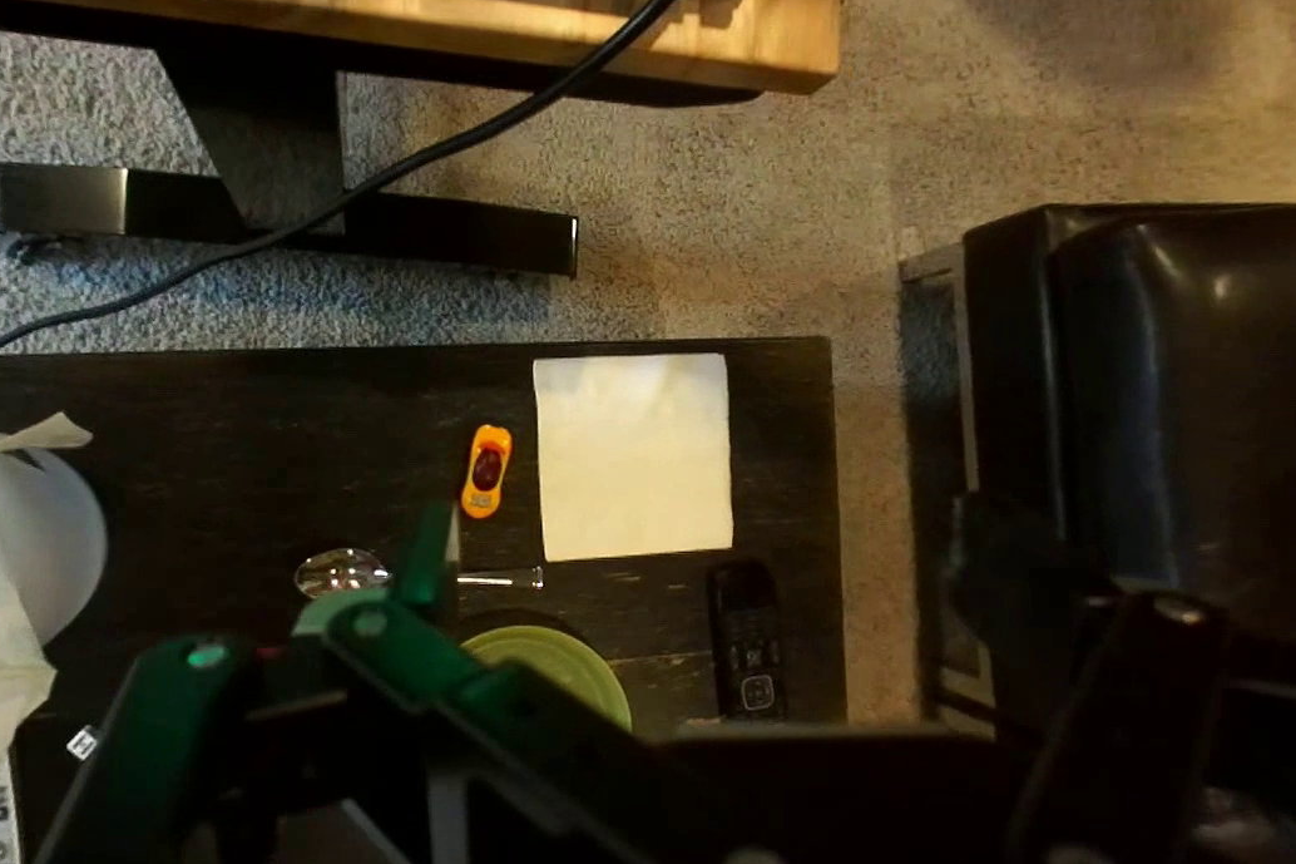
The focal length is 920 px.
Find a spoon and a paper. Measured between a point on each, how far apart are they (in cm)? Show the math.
Spoon: pixel (341, 569), depth ≈ 71.4 cm
Paper: pixel (636, 484), depth ≈ 76.7 cm
Offset across the image ≈ 24.3 cm
Depth offset = 76.7 - 71.4 = 5.3 cm
Straight-line distance = √(offset across the image² + depth offset²) = √(24.3² + 5.3²) = 24.9 cm
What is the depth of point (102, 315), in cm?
104.9
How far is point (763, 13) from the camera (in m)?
0.47
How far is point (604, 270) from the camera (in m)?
1.18
